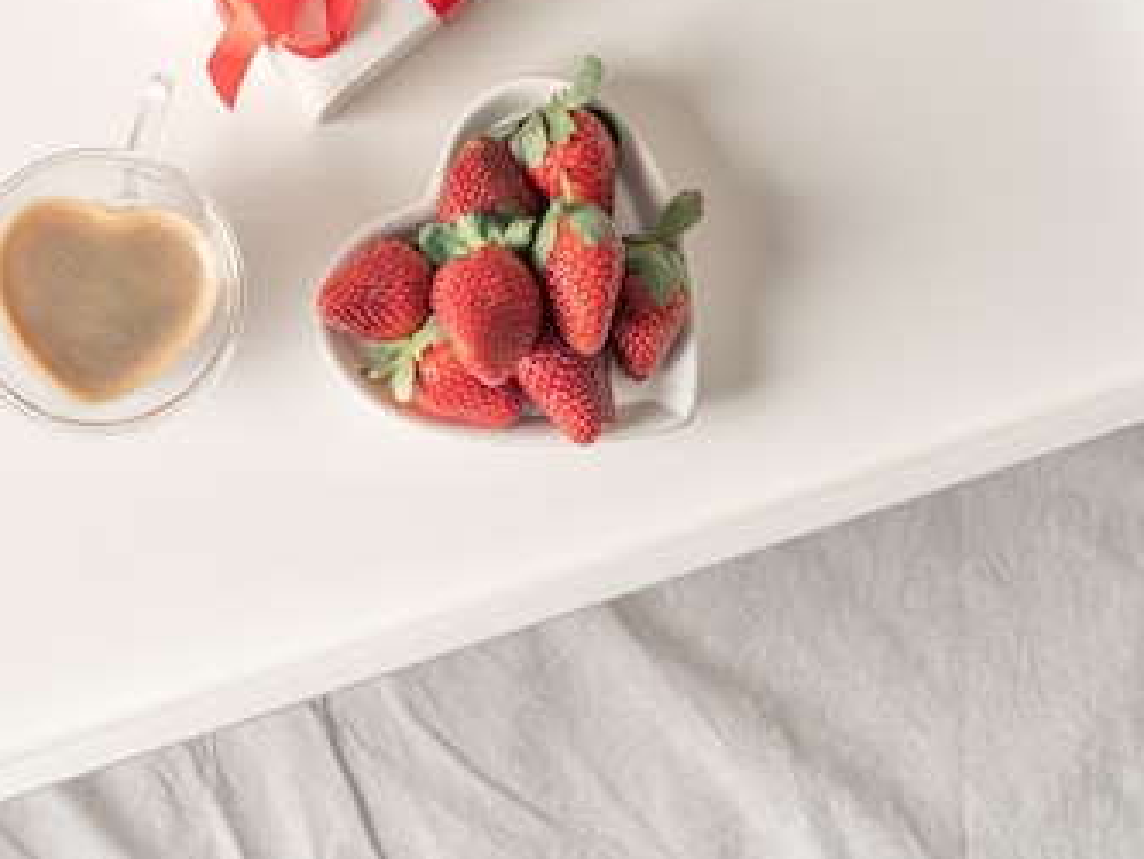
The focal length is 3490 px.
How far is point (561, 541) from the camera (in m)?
1.14
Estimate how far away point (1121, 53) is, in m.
1.18
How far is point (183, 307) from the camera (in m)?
1.12
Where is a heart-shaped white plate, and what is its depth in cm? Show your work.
Pixel: (630, 218)
Endpoints: (434, 166), (657, 434)
Size in the image = √((657 - 434)² + (434 - 166)²) = 349 px
Physical size ≈ 11.3 cm
Depth = focal length · physical size / size in the image = 3490 · 11.3 / 349 = 113.0 cm
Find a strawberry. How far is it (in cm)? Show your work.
Pixel: (654, 290)
Endpoints: (633, 379), (678, 194)
Size in the image = √((678 - 633)² + (379 - 194)²) = 190 px
Physical size ≈ 6.0 cm
Depth = focal length · physical size / size in the image = 3490 · 6.0 / 190 = 110.2 cm
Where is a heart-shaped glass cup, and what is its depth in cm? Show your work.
Pixel: (101, 286)
Endpoints: (39, 417), (163, 94)
Size in the image = √((163 - 39)² + (417 - 94)²) = 346 px
Physical size ≈ 11.1 cm
Depth = focal length · physical size / size in the image = 3490 · 11.1 / 346 = 112.0 cm
